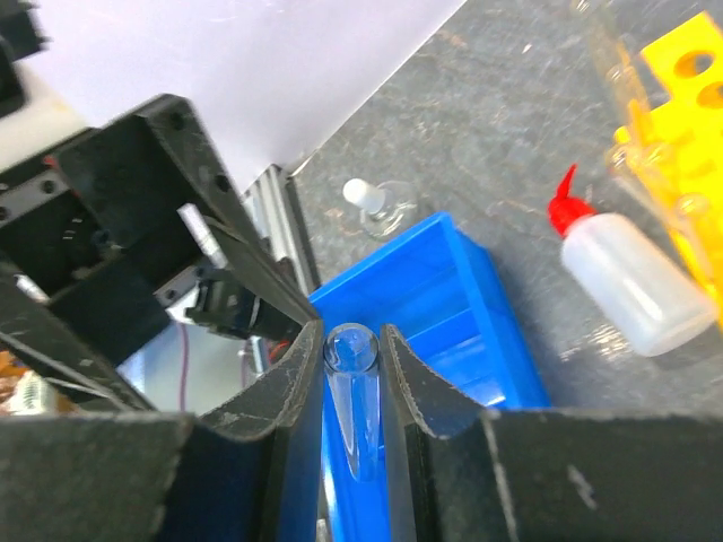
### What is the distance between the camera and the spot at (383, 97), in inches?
Depth: 25.5 inches.

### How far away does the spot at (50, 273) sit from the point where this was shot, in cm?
Approximately 19.4 centimeters.

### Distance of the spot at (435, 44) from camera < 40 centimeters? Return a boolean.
False

